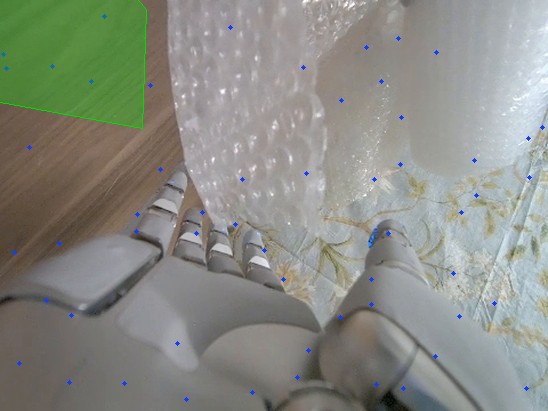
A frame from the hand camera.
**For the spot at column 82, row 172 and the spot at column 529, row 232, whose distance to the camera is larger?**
The spot at column 529, row 232.

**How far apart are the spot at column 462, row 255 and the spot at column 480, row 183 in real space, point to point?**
15.2 cm.

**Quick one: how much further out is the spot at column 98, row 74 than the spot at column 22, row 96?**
3.7 cm.

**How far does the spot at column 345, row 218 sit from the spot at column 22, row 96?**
53.0 cm.

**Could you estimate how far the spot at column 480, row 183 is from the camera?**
56.6 cm.

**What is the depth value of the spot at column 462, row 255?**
52.4 cm.

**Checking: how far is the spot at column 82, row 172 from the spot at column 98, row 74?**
8.0 cm.

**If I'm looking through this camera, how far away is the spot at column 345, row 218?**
57.0 cm.

